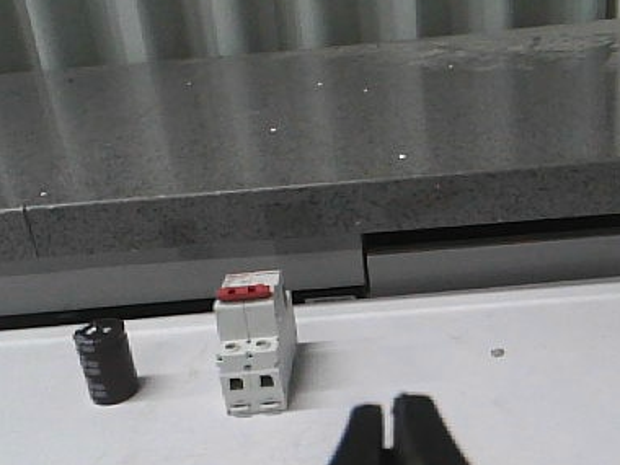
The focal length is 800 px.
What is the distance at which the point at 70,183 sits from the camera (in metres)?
0.624

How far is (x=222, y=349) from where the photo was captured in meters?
0.470

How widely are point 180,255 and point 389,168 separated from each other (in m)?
0.164

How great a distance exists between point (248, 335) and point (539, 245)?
0.758 feet

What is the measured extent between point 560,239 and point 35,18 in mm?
806

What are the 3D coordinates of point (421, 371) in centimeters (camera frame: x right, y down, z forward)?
(7.0, 8.7, 49.6)

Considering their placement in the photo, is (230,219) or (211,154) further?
(211,154)

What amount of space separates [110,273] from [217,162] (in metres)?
0.116

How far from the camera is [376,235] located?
593 millimetres

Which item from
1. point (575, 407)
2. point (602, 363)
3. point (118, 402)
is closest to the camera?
point (575, 407)

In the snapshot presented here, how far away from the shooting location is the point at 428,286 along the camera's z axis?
59.4cm

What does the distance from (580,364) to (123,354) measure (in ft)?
0.921

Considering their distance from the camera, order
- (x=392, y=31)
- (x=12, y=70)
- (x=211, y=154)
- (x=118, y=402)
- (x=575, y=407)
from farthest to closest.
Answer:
(x=12, y=70), (x=392, y=31), (x=211, y=154), (x=118, y=402), (x=575, y=407)

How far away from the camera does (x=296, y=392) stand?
49.4 centimetres

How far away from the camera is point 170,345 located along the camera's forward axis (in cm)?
57.1

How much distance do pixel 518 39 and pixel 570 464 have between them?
28.03 inches

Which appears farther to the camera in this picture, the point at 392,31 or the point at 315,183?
the point at 392,31

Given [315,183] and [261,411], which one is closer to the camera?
[261,411]

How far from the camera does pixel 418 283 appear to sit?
0.594 m

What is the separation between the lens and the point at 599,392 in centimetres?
44.9

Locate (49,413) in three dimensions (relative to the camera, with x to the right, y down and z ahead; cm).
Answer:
(-15.8, 11.1, 51.2)

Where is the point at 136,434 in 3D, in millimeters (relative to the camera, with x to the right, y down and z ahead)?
(-100, 117, 478)

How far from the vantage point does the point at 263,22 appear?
3.611ft
